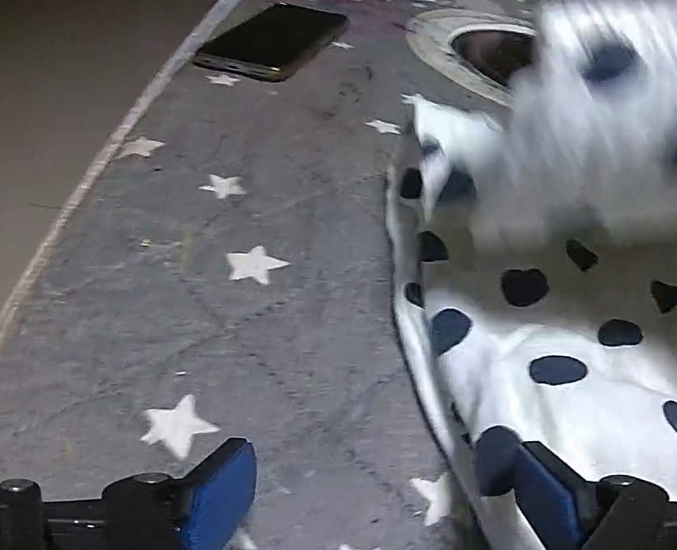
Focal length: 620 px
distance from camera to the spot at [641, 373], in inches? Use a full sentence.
Looking through the camera, the spot at [641, 373] is about 8.5 inches away.
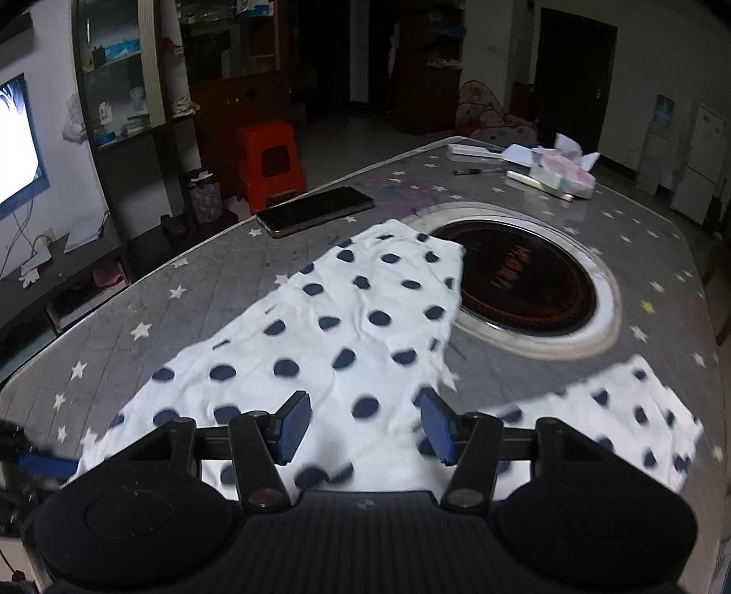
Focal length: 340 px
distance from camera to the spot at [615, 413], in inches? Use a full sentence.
Looking through the camera, the spot at [615, 413] is about 8.9 inches away.
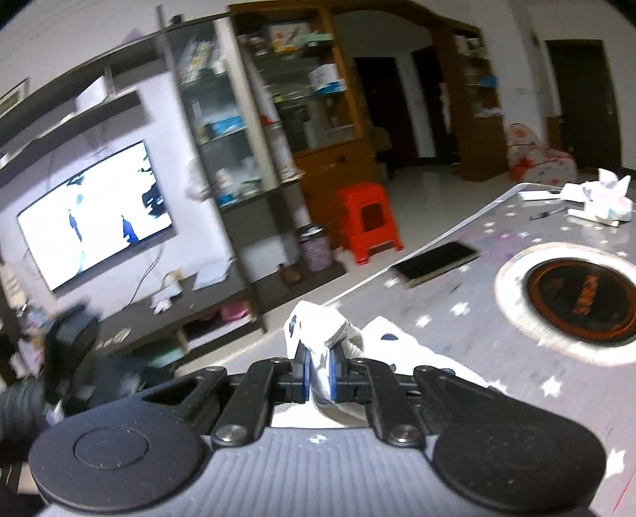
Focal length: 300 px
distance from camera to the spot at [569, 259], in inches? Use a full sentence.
Looking through the camera, the spot at [569, 259] is about 15.1 inches away.
